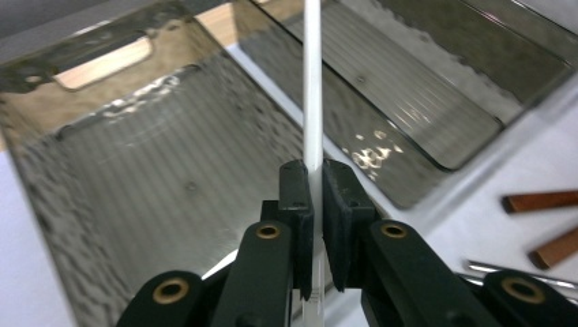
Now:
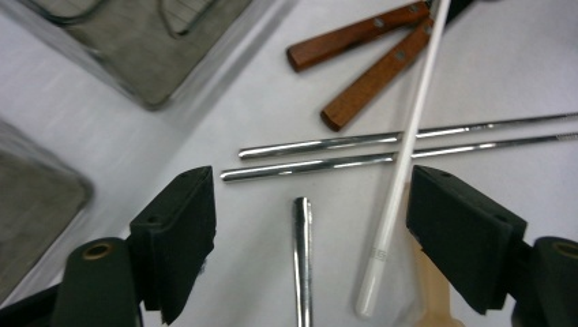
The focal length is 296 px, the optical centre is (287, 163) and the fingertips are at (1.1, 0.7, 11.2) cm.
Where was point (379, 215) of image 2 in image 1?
out of view
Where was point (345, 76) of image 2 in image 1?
[547, 228]
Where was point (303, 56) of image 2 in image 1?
[521, 206]
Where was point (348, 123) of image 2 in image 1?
[554, 265]
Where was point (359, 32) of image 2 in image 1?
[564, 198]
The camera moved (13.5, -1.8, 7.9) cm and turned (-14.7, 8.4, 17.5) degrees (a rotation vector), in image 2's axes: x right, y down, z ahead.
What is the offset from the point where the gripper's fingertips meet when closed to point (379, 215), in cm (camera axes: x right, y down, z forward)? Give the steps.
Same point in image 1: out of view, so can't triangulate
Estimated depth ~ 16.4 cm
Right of the camera = (x - centre x) * depth / focal length = (379 - 287) * 16.4 / 296 = 5.1 cm
Down from the camera = (y - centre y) * depth / focal length = (215 - 163) * 16.4 / 296 = 2.9 cm
Offset = (right, down, depth) - fingertips = (5.1, 2.9, 16.4) - (1.1, 0.7, 11.2) = (4.0, 2.2, 5.2) cm
Would the fingertips close on that exact spot? no
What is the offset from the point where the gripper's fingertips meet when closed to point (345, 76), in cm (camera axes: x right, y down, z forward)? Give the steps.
Same point in image 1: (547, 228)
Lens distortion: small
Without the rotation = (547, 228) rotated by (14.7, -8.4, -17.5) degrees = (476, 83)
Parallax in x = 476 - 345 = 131 px
Pixels from centre = 476 - 287 = 189 px
Depth = (focal length * move right - pixels from centre * move ahead) / parallax = (296 * 13.5 - 189 * 7.9) / 131 = (3996 - 1493.1) / 131 = 2502.9 / 131 = 19.1 cm
Right of the camera = (x - centre x) * depth / focal length = (345 - 287) * 19.1 / 296 = 3.7 cm
Down from the camera = (y - centre y) * depth / focal length = (76 - 163) * 19.1 / 296 = -5.6 cm
Offset = (right, down, depth) - fingertips = (3.7, -5.6, 19.1) - (1.1, 0.7, 11.2) = (2.6, -6.3, 7.9) cm
Would the fingertips close on that exact spot? no
